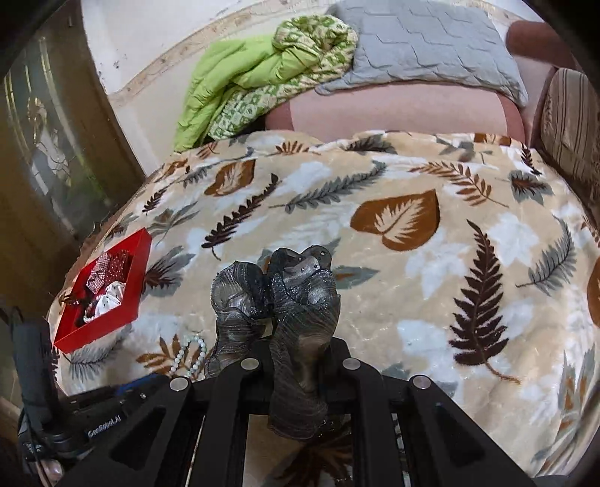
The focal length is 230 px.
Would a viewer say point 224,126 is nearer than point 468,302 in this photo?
No

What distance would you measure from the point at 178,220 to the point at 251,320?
0.446m

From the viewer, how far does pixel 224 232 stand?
1.240ft

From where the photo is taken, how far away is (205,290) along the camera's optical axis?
292 millimetres

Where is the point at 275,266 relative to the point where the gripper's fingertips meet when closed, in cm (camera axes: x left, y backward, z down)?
(1.0, 2.2, -3.3)

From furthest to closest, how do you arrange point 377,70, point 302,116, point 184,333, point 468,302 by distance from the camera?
point 302,116 → point 377,70 → point 184,333 → point 468,302

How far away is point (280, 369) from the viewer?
0.076 m

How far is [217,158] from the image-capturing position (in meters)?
0.628

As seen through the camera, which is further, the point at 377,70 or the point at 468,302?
the point at 377,70

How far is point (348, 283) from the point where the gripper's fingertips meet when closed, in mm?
119

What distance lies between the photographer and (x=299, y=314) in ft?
0.303

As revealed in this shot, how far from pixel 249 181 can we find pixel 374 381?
0.493m

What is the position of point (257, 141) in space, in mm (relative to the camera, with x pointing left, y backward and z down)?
(105, -569, -326)

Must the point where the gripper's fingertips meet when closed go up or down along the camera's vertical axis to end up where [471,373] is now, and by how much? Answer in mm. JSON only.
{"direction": "down", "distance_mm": 58}

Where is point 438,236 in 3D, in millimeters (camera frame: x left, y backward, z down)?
(-188, -262, -30)

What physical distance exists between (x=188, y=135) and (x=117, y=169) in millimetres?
608

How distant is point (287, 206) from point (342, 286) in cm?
20.2

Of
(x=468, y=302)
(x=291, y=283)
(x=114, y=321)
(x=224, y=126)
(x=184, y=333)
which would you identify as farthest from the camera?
(x=224, y=126)

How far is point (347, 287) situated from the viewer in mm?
232

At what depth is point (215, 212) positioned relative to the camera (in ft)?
1.423

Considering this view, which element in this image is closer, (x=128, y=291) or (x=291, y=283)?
(x=291, y=283)

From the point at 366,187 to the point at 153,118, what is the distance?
1.165 meters

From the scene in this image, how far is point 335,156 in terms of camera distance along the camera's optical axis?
0.451 metres

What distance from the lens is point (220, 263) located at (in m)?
0.327

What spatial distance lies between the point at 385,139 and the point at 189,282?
1.647 feet

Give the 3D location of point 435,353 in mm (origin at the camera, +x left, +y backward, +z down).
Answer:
(-119, -159, 80)

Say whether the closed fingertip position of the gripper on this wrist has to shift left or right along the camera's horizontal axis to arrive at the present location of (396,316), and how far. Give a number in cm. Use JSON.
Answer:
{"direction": "right", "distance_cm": 9.4}
